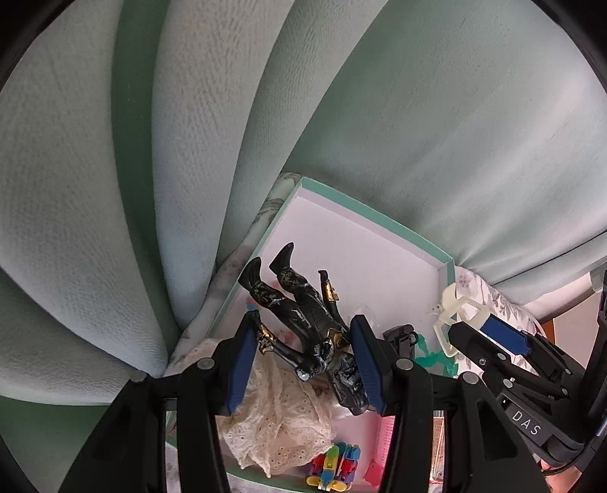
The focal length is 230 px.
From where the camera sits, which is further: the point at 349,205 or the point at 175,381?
the point at 349,205

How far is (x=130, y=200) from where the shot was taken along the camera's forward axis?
0.079m

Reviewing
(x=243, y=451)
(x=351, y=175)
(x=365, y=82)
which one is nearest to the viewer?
(x=243, y=451)

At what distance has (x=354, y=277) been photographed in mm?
247

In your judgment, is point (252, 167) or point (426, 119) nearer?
point (252, 167)

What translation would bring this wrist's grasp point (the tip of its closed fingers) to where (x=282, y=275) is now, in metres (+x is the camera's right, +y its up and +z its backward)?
(-0.011, 0.027, -0.003)

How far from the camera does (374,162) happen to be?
0.237 m

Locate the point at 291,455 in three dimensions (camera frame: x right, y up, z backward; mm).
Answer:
(-8, -139, -124)

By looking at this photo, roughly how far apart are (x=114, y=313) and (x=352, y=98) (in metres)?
0.246

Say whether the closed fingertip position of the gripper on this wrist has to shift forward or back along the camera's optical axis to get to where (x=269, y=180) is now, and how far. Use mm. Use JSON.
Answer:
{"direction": "forward", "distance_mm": 38}

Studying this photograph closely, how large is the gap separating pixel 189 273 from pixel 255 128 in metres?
0.094

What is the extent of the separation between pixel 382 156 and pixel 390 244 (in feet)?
0.375

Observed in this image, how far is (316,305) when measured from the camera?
11.8 cm

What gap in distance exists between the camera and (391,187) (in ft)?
0.838

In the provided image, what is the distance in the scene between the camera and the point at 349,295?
0.764 feet

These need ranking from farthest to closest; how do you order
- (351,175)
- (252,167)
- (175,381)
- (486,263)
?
(486,263)
(351,175)
(252,167)
(175,381)

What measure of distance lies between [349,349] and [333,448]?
9.7 centimetres

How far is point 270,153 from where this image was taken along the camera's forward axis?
0.139m

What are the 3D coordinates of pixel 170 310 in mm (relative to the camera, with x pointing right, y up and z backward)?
(-105, -39, -162)

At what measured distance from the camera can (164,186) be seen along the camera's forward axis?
73 mm

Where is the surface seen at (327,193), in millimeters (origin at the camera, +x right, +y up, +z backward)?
(30, 80, -271)

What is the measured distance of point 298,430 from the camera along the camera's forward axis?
12.5 centimetres

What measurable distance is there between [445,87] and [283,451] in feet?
1.067

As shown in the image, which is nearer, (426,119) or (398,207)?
(426,119)

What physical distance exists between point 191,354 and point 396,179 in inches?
10.39

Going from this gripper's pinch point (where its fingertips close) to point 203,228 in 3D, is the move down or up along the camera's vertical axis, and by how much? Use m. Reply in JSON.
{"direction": "up", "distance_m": 0.050}

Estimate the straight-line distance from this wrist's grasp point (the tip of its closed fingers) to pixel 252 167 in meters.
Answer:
0.103
